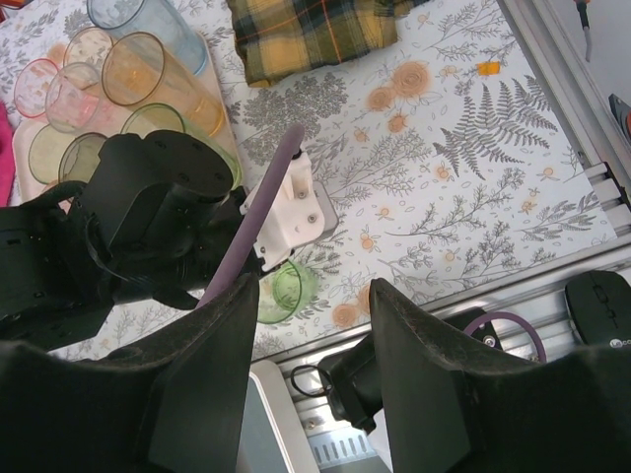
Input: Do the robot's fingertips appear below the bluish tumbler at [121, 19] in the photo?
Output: Yes.
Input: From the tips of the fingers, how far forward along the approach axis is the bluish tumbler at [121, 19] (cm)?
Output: Roughly 38.0 centimeters ahead of the tips.
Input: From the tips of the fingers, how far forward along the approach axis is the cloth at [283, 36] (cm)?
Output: Roughly 42.9 centimeters ahead of the tips.
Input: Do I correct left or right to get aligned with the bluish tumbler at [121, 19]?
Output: Left!
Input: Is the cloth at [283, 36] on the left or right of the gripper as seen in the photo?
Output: Confirmed: left.
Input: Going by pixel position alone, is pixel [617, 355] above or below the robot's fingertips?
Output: Pixel [617, 355] appears below the robot's fingertips in the shot.
